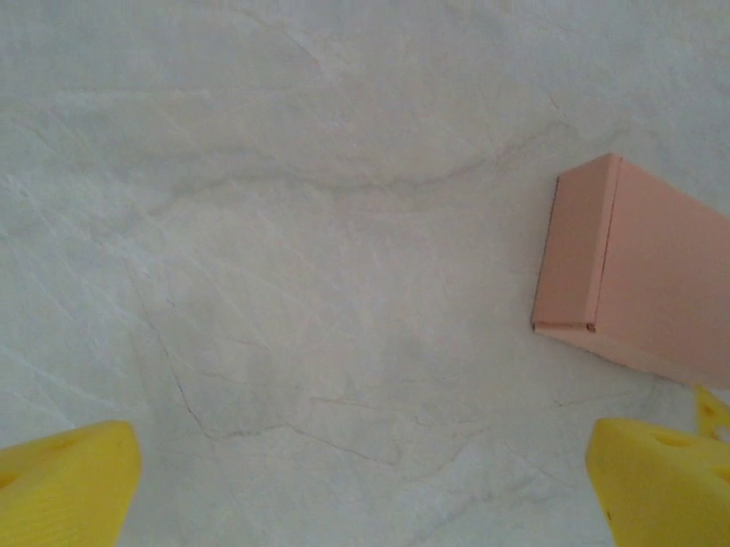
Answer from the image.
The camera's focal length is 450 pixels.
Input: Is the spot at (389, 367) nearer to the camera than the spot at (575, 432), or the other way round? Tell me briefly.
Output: The spot at (389, 367) is closest.
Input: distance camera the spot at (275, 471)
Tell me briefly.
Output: About 20.4 cm.
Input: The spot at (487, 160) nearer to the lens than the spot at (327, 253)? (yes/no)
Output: No.
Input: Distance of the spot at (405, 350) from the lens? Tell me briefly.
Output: 23.5 cm or so.
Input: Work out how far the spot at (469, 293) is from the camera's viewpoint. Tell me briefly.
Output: That's 25.3 cm.
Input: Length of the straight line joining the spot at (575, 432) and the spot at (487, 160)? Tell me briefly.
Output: My estimate is 17.4 cm.
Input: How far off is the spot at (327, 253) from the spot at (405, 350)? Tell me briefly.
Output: roughly 6.5 cm
